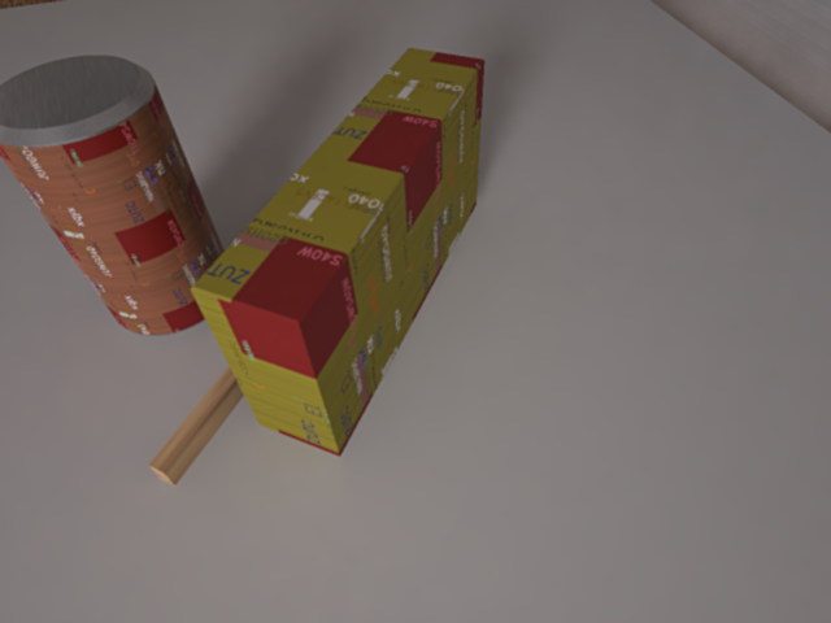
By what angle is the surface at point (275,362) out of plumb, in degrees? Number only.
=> 0
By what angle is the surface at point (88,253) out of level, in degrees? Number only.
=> 90
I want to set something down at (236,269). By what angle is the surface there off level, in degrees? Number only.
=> 0
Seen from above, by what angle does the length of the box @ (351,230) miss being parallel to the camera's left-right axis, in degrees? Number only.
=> 67
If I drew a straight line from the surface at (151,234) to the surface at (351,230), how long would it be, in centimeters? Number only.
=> 10.3
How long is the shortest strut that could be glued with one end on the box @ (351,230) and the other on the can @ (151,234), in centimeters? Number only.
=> 5.8
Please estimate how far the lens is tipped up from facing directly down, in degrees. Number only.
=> 40
